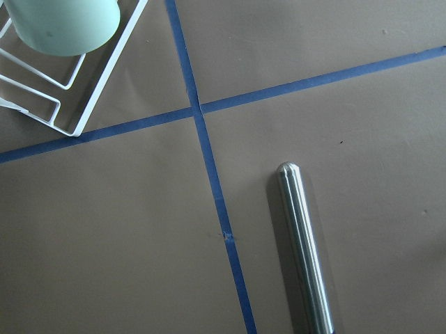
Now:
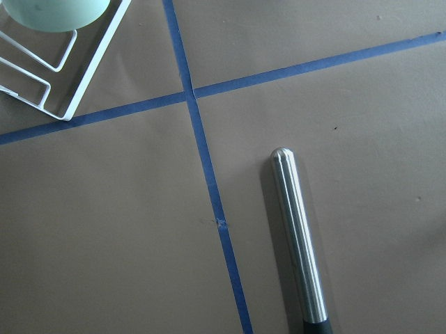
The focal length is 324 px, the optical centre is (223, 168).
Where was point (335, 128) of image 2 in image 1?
[341, 142]
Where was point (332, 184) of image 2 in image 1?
[338, 198]
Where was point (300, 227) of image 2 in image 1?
[306, 241]
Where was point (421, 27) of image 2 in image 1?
[426, 41]
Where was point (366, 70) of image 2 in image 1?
[372, 84]
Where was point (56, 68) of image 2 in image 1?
[65, 86]
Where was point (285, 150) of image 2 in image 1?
[291, 165]
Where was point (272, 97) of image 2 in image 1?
[278, 111]
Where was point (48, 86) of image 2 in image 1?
[58, 103]
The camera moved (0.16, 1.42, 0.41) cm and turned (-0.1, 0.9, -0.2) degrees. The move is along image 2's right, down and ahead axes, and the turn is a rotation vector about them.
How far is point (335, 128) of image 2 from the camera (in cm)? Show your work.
Match in image 1: (341, 142)
Lens distortion: small
Without the rotation = (341, 142) rotated by (0.1, -0.9, 0.2) degrees = (335, 142)
Shift in y = 142 - 128 = 14 px
Pixels from centre = 142 - 168 = -26 px
Depth = (focal length * move down - pixels from centre * move ahead) / shift = (324 * 1.42 - (-26) * 0.41) / 14 = (460.08 - (-10.66)) / 14 = 470.74 / 14 = 33.6 cm
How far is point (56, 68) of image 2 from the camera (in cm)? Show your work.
Match in image 1: (65, 86)
Lens distortion: small
Without the rotation = (65, 86) rotated by (0.1, -0.9, 0.2) degrees = (59, 84)
Shift in y = 84 - 68 = 16 px
Pixels from centre = 84 - 168 = -84 px
Depth = (focal length * move down - pixels from centre * move ahead) / shift = (324 * 1.42 - (-84) * 0.41) / 16 = (460.08 - (-34.44)) / 16 = 494.52 / 16 = 30.9 cm
